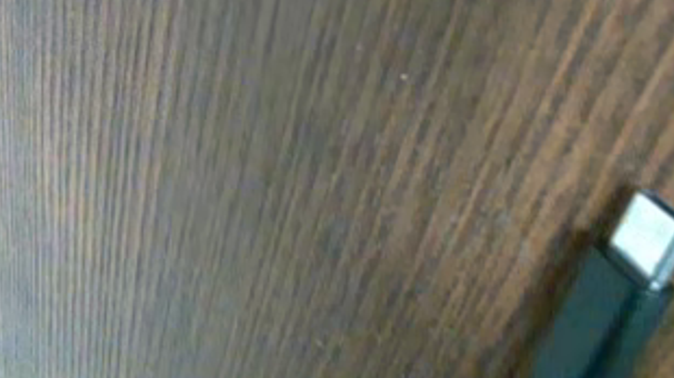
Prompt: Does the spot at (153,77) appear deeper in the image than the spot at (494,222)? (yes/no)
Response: Yes.

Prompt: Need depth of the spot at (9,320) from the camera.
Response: 7.2 in.

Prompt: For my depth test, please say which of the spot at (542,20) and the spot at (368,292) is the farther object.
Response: The spot at (368,292).

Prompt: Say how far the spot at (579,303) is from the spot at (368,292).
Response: 1.3 in.

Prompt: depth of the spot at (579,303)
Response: 3.2 in.

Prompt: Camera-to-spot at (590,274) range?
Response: 3.1 in.

